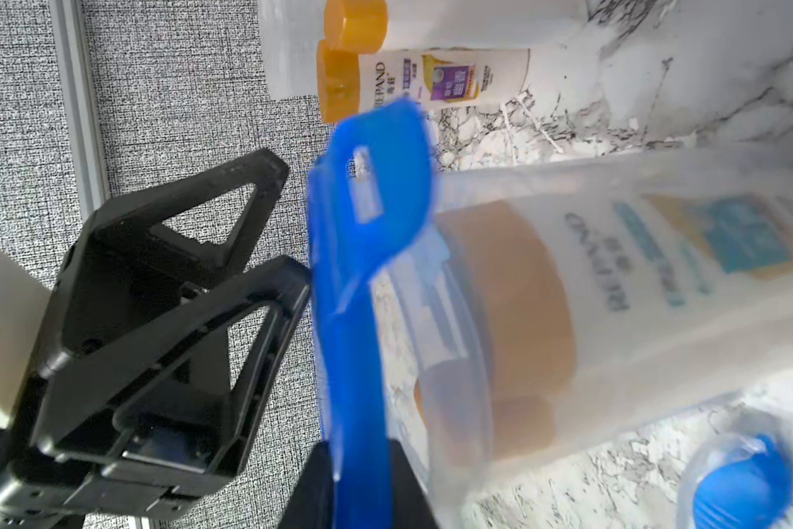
Prompt: Operator question: how far should I jog the arm left/right and up/down to center on the white bottle seen at <478, 15>? Roughly is fine. Tell me briefly.
Response: Go 5 centimeters to the right and 8 centimeters up.

Prompt: You're trying to reach the blue toothbrush seen at <743, 494>. Move left or right? Tell me briefly.
Response: It's right for the blue toothbrush seen at <743, 494>.

Prompt: If the end effector travels 8 centimeters straight along where it's pointed, does it stop short of the blue toothbrush seen at <743, 494>?
Response: Nope.

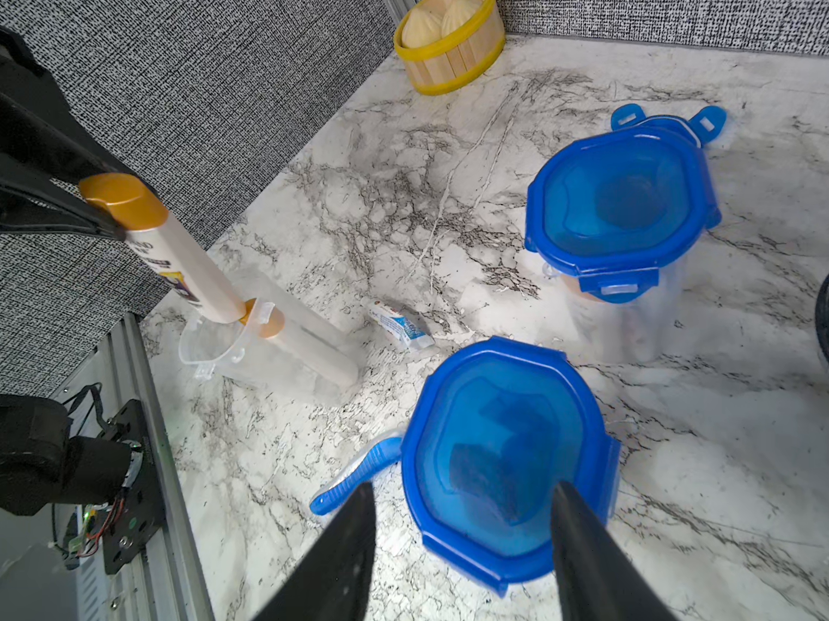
Prompt: You're trying to reach the toothpaste tube seen at <392, 321>. Move left or right? Tell me briefly.
Response: It's left for the toothpaste tube seen at <392, 321>.

Prompt: If the end effector travels 40 centimeters straight along where it's pointed, does it stop short of the toothpaste tube seen at <392, 321>?
Response: Nope.

